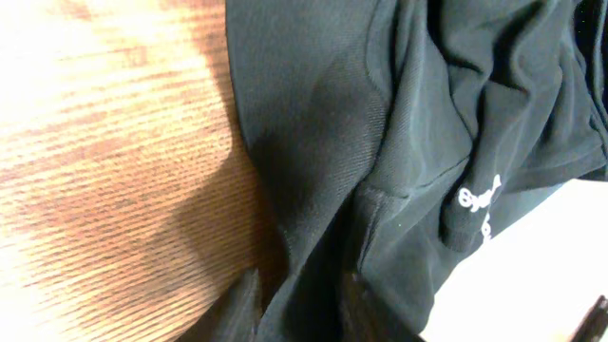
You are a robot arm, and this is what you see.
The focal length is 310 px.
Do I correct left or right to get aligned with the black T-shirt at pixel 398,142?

Right

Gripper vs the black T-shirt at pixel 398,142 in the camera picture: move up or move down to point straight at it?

Up

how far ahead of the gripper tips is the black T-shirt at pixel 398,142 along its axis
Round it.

0.05 m

